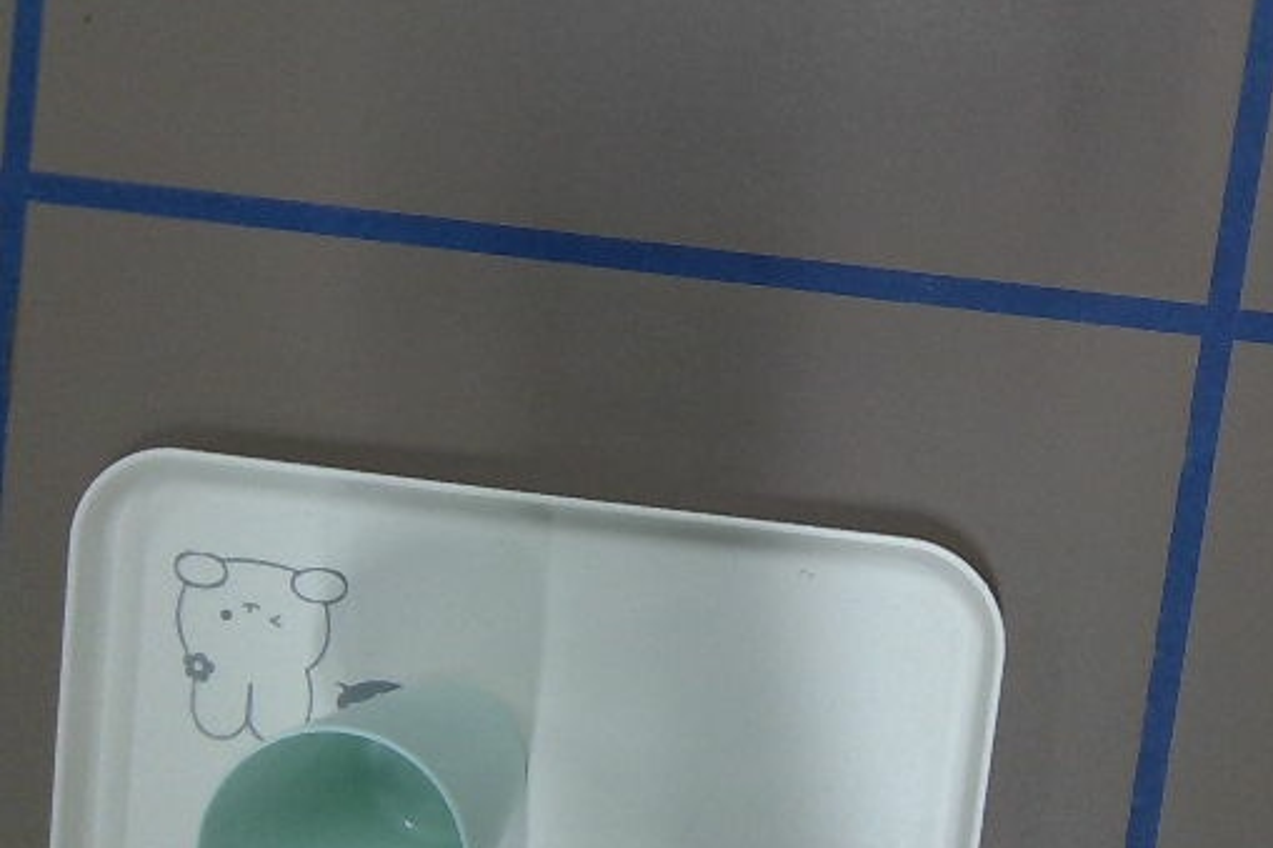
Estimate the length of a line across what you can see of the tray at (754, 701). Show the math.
Real size ≈ 31.1 cm
Edges: (59, 747), (980, 801)
Apparent size = √((980 − 59)² + (801 − 747)²) = 923 px
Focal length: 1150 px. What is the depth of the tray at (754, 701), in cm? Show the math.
Distance = focal length × real size ÷ apparent size = 1150 × 31.1 ÷ 923 = 38.7 cm
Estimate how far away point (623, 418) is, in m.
0.379
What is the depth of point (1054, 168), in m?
0.365
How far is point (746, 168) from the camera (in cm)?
37.0
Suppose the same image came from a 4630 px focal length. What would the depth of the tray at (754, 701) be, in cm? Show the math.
Distance = focal length × real size ÷ apparent size = 4630 × 31.1 ÷ 923 = 156.0 cm
